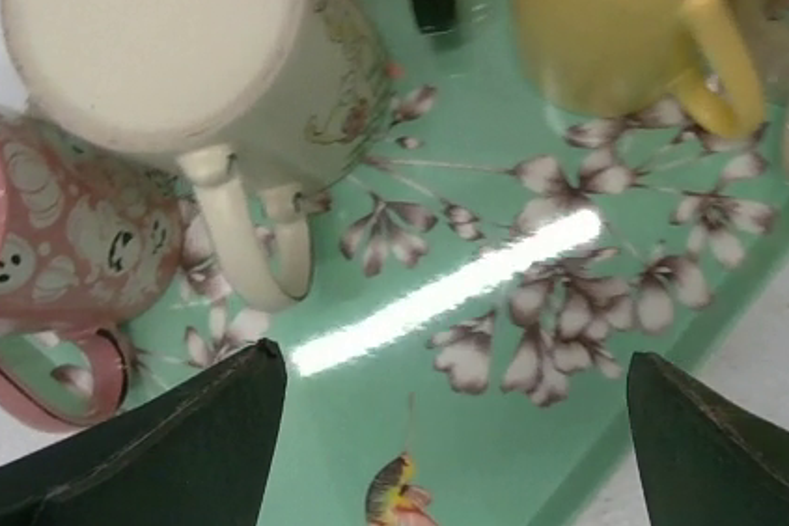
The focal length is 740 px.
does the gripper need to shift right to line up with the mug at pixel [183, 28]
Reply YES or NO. NO
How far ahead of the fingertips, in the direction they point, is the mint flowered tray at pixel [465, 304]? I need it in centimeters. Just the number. 11.6
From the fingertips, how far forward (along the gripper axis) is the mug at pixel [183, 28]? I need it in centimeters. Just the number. 11.9
